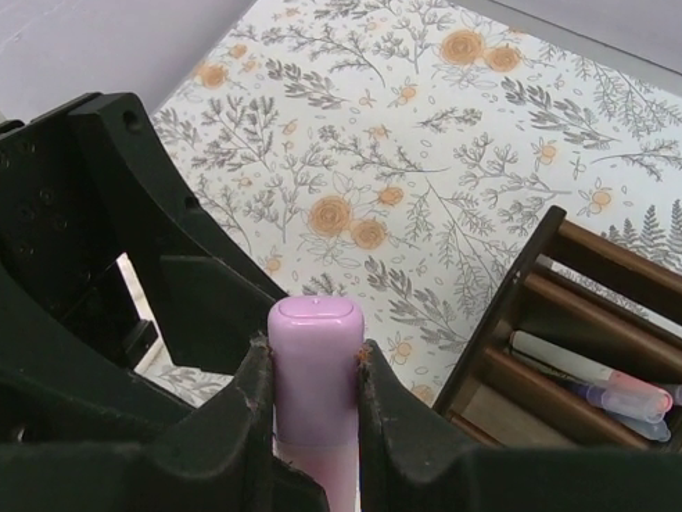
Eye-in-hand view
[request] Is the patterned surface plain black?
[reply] No, it's white with a plant print.
[request] how far away is pixel 521,183 from the camera in this shot
[reply] 452 mm
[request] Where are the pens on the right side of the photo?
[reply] They are lying in a compartment of the brown rack.
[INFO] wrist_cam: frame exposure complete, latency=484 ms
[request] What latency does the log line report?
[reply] The log line reports a latency of 484 ms.
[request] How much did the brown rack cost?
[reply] Can't tell from the photo.
